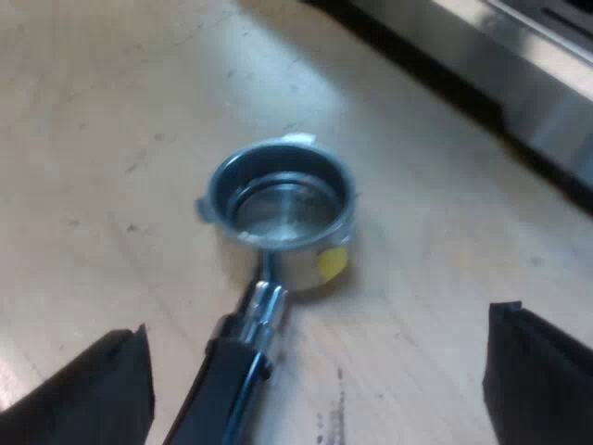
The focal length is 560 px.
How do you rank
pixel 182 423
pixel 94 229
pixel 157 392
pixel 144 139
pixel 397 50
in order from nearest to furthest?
pixel 182 423 < pixel 157 392 < pixel 94 229 < pixel 144 139 < pixel 397 50

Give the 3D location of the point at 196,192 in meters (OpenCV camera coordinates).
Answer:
(-0.052, -0.019, 0.271)

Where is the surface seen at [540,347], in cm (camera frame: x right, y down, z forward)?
(3.6, 1.8, 8.8)

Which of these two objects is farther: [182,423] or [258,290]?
[258,290]

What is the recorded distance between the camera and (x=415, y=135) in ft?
0.956

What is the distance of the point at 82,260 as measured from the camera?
0.251 metres

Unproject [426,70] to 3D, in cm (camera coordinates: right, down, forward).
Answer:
(6.8, -9.1, 31.9)

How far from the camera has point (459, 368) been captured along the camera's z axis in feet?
0.724

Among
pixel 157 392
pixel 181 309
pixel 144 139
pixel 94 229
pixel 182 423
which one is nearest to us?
pixel 182 423

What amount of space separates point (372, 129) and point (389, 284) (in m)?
0.092

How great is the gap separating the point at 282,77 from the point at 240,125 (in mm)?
43

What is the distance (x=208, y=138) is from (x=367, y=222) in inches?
3.73

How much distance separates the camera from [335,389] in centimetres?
21.6

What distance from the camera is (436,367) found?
0.221 metres

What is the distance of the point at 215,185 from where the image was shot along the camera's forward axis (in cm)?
22.2

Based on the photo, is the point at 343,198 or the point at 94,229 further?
the point at 94,229

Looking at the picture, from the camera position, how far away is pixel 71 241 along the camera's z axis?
25.6cm

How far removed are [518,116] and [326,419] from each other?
0.537 feet

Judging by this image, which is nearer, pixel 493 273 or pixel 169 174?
pixel 493 273

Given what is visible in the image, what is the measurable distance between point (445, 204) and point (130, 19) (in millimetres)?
222

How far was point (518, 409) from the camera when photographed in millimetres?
96

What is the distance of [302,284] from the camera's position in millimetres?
223

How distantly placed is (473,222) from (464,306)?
4.4 cm
